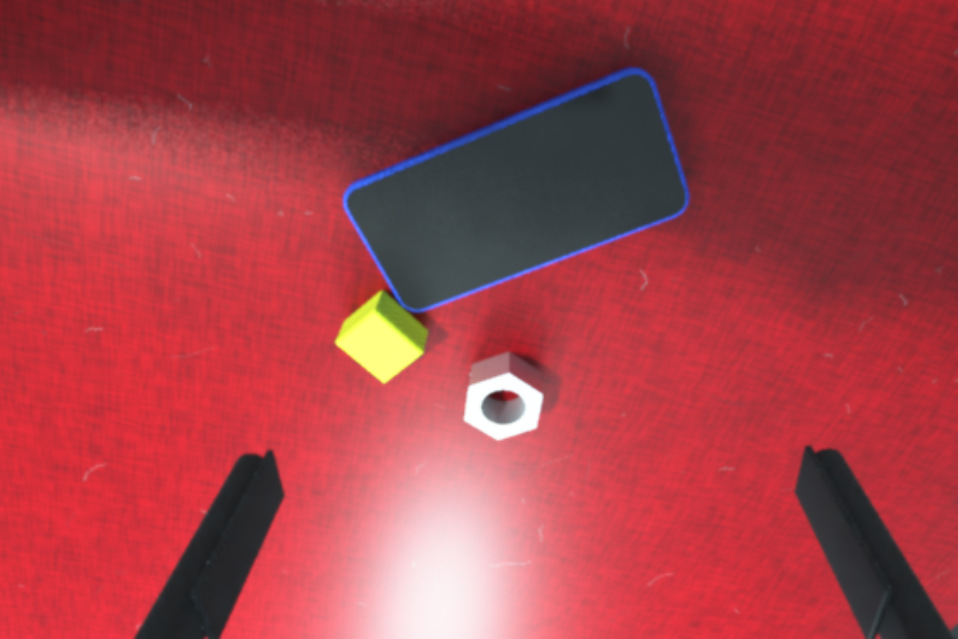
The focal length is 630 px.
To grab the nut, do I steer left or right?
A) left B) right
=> A
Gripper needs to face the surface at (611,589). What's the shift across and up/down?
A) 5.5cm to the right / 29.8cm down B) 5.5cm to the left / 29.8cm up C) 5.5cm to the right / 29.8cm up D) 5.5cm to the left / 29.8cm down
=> A
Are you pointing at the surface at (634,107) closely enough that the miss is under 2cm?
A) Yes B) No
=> B
